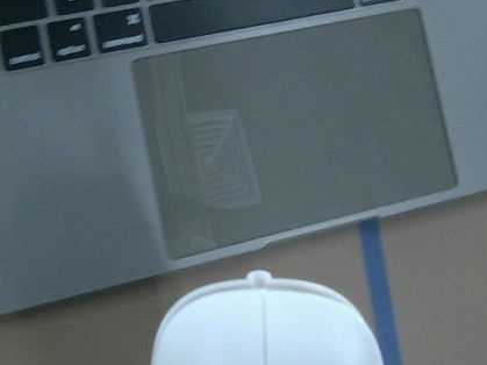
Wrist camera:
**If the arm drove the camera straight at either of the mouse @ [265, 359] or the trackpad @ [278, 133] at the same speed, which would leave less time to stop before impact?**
the mouse

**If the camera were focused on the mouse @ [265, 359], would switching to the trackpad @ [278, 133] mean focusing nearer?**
no

